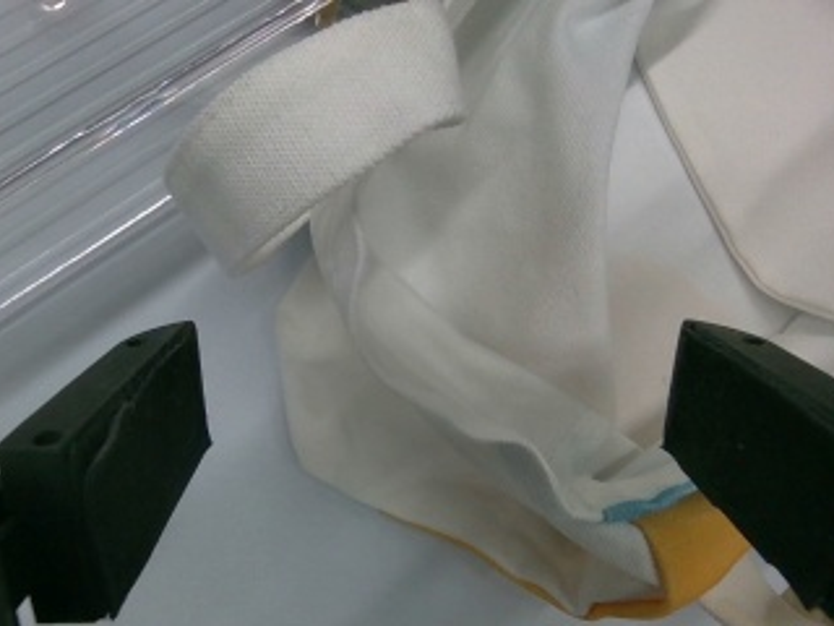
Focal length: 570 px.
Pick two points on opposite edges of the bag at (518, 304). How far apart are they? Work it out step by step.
True span ≈ 17.7 cm
Edge pixels: (320, 476), (680, 166)
Span in the image = √((680 - 320)² + (476 - 166)²) = 475 px
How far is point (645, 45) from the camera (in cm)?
21.4
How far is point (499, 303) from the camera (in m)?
0.154
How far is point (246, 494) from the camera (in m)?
0.184
